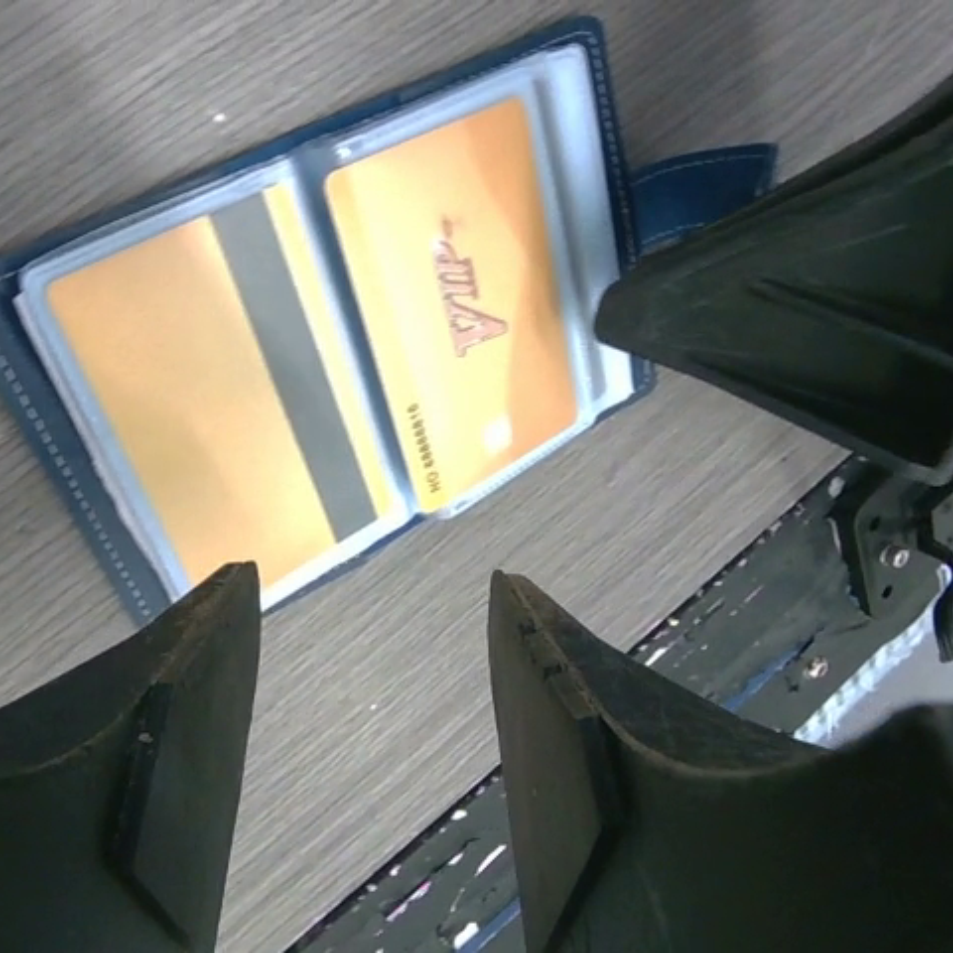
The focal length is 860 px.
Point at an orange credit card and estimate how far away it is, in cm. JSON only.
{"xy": [439, 219], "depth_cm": 19.4}
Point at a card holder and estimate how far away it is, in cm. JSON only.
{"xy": [294, 356], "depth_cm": 19.0}
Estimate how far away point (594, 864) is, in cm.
7.4
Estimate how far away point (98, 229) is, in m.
0.165
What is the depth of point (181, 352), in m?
0.177
